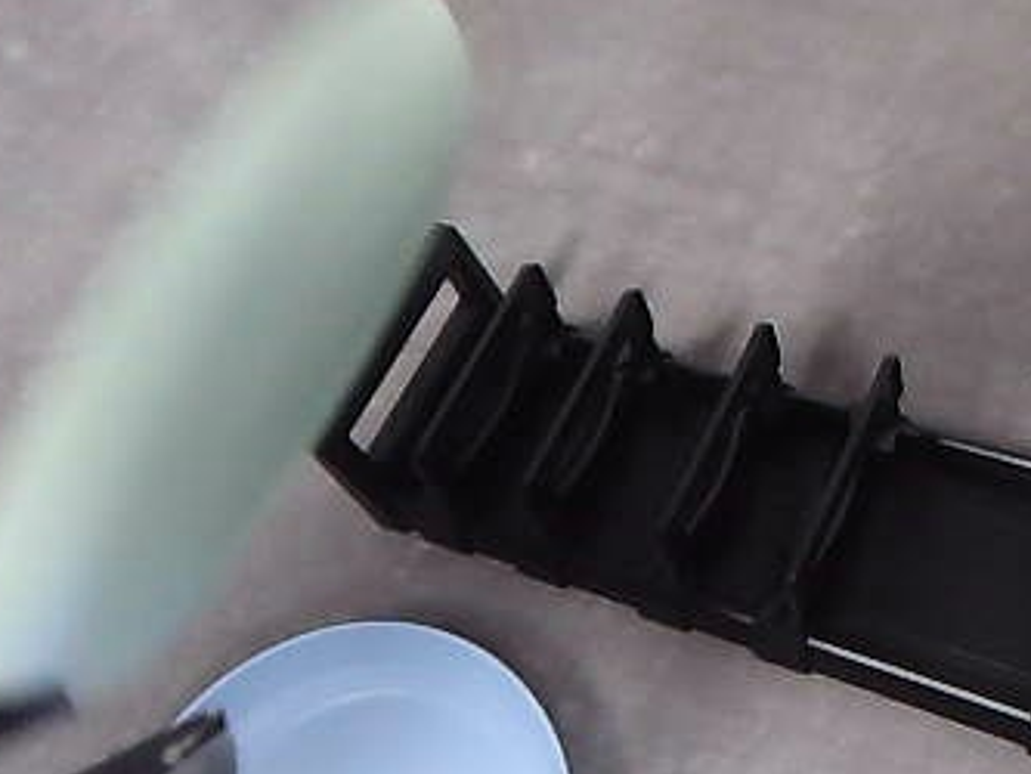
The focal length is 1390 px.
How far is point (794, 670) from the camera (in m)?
0.560
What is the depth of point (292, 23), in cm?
81.3
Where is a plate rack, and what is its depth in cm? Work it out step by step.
Location: (868, 515)
Edges: (807, 671), (884, 359)
Size in the image = √((884 - 807)² + (671 - 359)²) = 321 px
Actual size ≈ 12.7 cm
Depth = focal length · actual size / size in the image = 1390 · 12.7 / 321 = 55.0 cm
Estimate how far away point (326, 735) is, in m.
0.591
